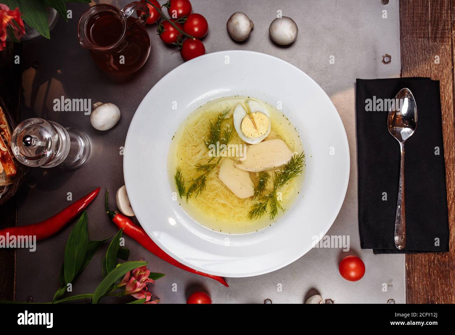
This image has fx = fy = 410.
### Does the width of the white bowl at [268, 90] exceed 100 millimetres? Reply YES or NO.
YES.

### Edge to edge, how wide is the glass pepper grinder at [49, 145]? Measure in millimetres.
Roughly 53 millimetres.

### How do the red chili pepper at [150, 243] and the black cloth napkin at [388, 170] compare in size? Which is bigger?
The black cloth napkin.

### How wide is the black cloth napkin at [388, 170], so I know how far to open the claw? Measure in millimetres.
Roughly 108 millimetres.

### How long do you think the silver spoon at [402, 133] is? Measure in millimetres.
Roughly 199 millimetres.

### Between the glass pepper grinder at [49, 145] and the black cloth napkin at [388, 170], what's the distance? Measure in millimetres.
Roughly 412 millimetres.

